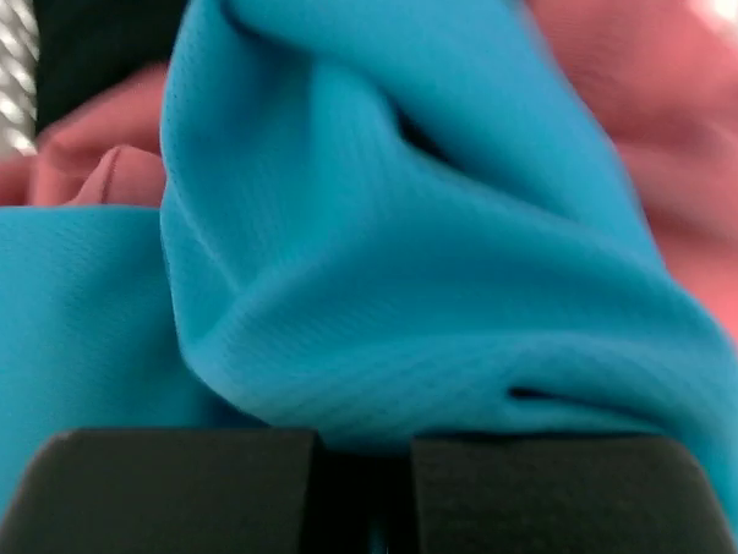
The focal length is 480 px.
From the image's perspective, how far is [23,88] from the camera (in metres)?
0.15

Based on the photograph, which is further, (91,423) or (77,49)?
(77,49)

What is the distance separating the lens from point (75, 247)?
9.4cm

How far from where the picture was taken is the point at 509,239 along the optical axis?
0.217 ft

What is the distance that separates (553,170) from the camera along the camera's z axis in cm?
7.0

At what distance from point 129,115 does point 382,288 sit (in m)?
0.09

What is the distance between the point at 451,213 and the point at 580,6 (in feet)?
0.30

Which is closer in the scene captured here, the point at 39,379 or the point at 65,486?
the point at 65,486

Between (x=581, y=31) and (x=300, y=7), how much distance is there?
84mm

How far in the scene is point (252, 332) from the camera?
0.07 m

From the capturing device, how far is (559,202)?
0.07 meters

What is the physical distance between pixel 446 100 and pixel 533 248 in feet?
0.08

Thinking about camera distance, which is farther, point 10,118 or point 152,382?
point 10,118

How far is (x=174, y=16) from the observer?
13.1 centimetres

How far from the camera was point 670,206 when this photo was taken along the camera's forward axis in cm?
10.6

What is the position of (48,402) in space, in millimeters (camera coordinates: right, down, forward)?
(-60, 23, 89)

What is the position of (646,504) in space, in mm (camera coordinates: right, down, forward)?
(18, 15, 30)

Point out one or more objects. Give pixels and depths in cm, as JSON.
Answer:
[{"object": "teal cloth", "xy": [389, 253], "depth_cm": 6.7}]
